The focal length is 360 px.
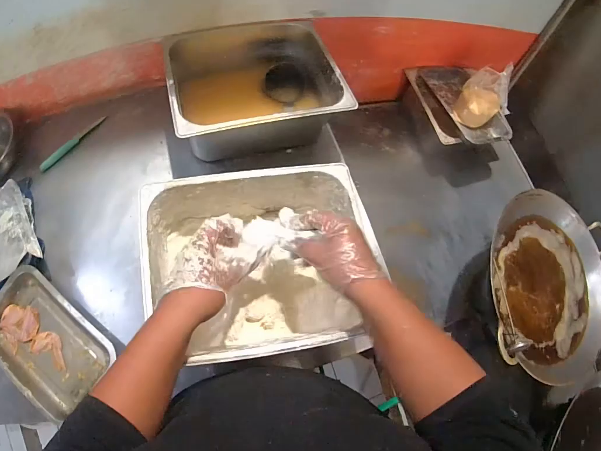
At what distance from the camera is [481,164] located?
107.4 centimetres

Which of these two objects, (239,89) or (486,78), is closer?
(239,89)

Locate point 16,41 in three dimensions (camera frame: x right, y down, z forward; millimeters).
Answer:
(-529, -346, 452)

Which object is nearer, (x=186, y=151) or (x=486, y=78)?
(x=186, y=151)

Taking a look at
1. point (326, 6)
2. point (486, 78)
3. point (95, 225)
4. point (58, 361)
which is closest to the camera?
point (58, 361)

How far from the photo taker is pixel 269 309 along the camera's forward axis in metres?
0.581

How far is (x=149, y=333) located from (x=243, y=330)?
226 mm

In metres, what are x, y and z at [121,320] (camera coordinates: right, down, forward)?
(-0.308, 0.168, 0.556)

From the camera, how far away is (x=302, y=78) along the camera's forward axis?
0.726m

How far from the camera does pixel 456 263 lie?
97.0 centimetres

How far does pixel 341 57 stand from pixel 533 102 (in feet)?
2.831

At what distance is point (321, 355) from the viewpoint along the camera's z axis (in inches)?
23.88

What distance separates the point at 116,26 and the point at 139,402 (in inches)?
25.82

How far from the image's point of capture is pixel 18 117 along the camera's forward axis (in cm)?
62.0

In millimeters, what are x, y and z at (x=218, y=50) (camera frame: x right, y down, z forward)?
(-171, -371, 688)

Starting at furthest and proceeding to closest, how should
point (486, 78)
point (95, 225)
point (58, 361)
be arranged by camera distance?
point (486, 78) > point (95, 225) > point (58, 361)

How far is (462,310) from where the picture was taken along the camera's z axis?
0.897m

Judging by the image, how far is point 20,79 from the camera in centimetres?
55.5

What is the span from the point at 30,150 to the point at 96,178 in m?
0.223

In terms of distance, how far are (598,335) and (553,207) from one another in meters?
0.389

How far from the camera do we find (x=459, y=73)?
41.68 inches

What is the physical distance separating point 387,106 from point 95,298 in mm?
964
